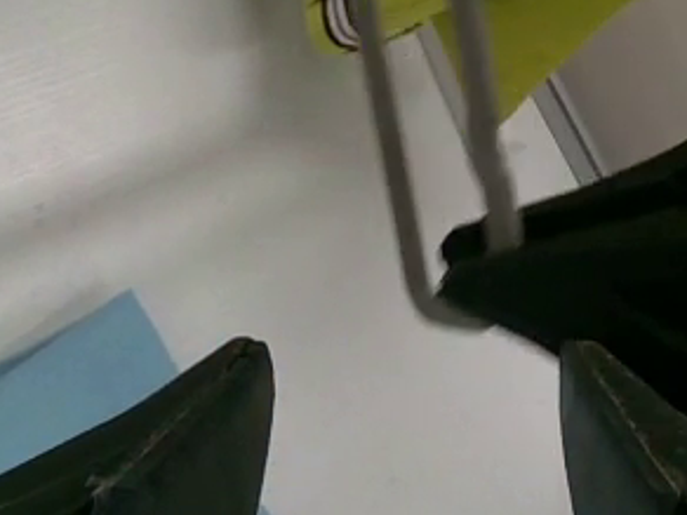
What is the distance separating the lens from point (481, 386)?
60.2 centimetres

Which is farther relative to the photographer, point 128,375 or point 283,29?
point 283,29

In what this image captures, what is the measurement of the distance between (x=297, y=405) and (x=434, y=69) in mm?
267

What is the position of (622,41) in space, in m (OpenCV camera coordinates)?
(0.226, -0.175, 0.724)

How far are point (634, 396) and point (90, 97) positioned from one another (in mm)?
451

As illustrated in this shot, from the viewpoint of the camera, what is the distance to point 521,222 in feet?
0.82

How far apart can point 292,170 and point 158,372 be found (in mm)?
157

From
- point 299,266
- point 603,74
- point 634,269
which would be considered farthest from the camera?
point 603,74

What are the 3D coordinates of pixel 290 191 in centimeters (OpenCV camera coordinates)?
(-3.1, -4.0, 56.4)

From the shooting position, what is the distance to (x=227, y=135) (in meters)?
0.55

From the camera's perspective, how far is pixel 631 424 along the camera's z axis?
99mm

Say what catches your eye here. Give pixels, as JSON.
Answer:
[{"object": "hanger", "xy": [372, 38]}]

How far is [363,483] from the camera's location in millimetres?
537

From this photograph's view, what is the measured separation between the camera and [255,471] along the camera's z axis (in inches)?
5.46

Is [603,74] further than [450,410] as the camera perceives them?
Yes

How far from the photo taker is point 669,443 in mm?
93

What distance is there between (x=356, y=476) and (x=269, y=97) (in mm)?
234

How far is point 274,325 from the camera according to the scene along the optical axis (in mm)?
534
